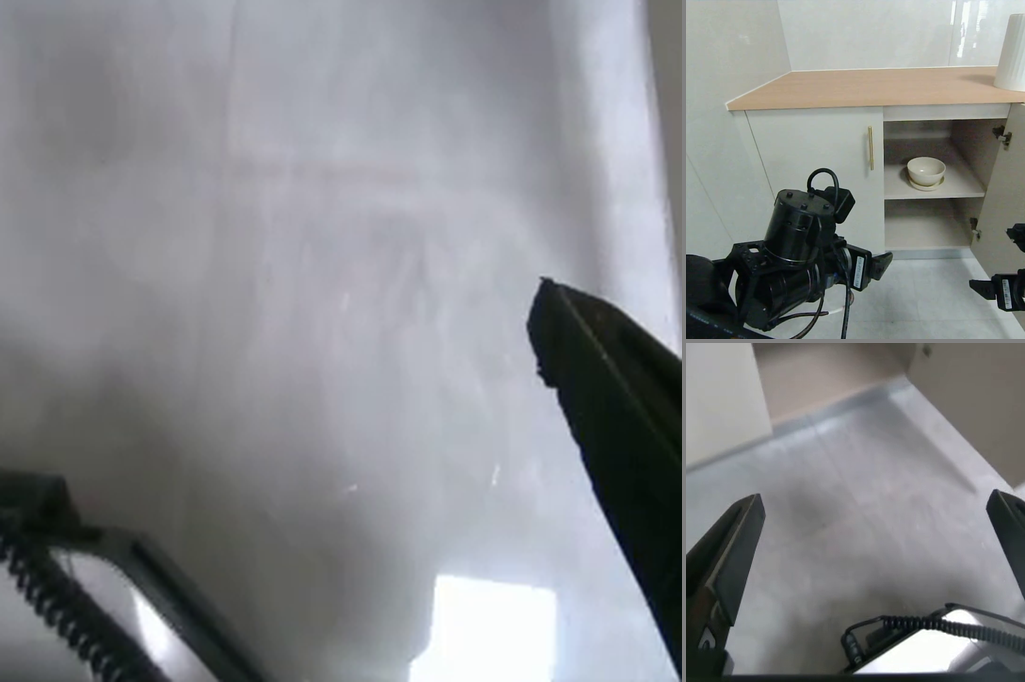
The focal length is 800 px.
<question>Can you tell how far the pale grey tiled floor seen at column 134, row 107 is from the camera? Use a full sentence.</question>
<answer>The pale grey tiled floor seen at column 134, row 107 lies at roughly 63.4 centimetres from the camera.</answer>
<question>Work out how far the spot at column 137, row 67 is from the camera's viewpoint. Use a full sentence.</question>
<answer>The camera is separated from the spot at column 137, row 67 by 63.4 centimetres.</answer>
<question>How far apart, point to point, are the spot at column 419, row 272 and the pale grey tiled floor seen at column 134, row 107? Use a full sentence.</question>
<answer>The distance separating the spot at column 419, row 272 and the pale grey tiled floor seen at column 134, row 107 is roughly 26.6 centimetres.</answer>
